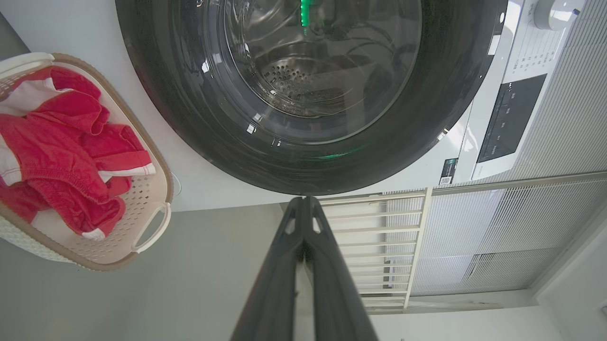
depth of the spot at x=192, y=273 (centimetres): 72.5
extra camera distance the spot at x=456, y=140 compared to the red clothes at x=62, y=156 (centimetres): 11.6
Euclidean the spot at x=456, y=140–the spot at x=99, y=300 (centimetres): 75.7
nearer item, the spot at x=556, y=22 vs the spot at x=115, y=126: spot at x=556, y=22
camera range to the spot at x=99, y=300 (centimetres): 44.0
the red clothes at x=62, y=156 to the spot at x=208, y=71 straight line (centimetres): 23.9
measured depth of the spot at x=68, y=183 (centimetres): 32.0
distance camera to the spot at x=208, y=71 (centimetres): 35.5
